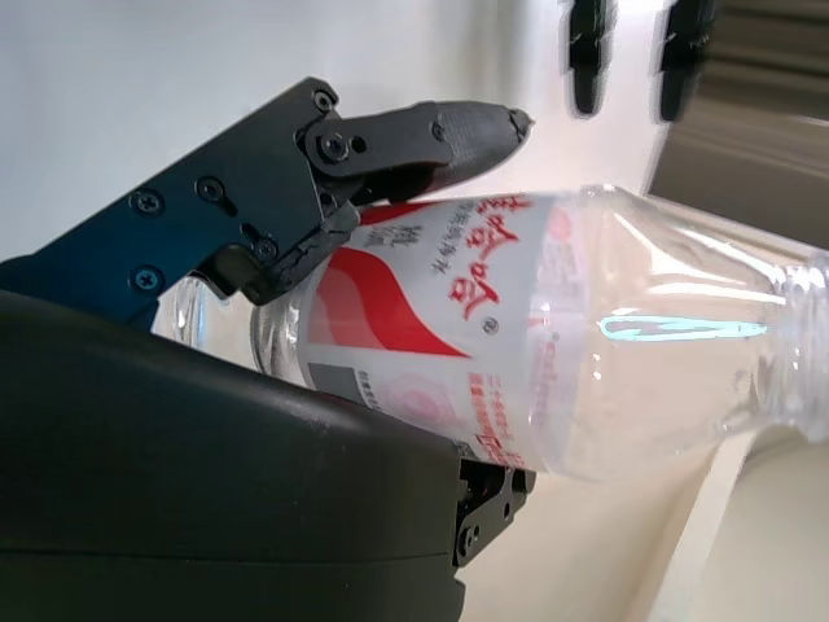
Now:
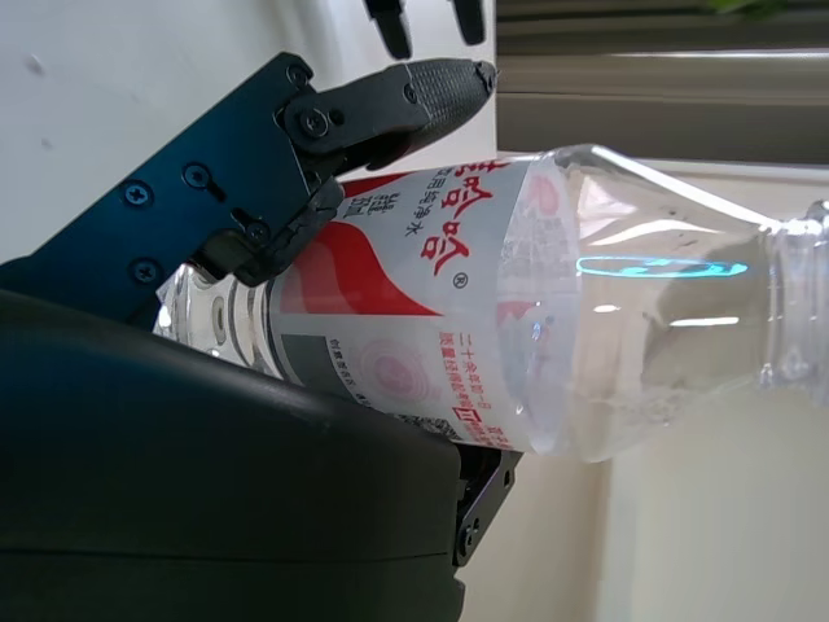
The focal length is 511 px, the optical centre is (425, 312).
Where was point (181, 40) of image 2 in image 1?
[380, 85]
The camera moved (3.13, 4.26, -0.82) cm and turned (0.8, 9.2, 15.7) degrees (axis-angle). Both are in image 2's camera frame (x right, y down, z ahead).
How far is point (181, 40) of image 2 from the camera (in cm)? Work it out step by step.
Same point in image 1: (380, 85)
Lens distortion: small
With the camera's turn undone = (380, 85) rotated by (-0.8, -9.2, -15.7) degrees = (235, 118)
Shift in y = 118 - 40 = 78 px
Pixels from centre = 118 - 312 = -194 px
Depth = (focal length * move down - pixels from centre * move ahead) / shift = (511 * 4.26 - (-194) * (-0.82)) / 78 = (2176.86 - 159.08) / 78 = 2017.78 / 78 = 25.9 cm
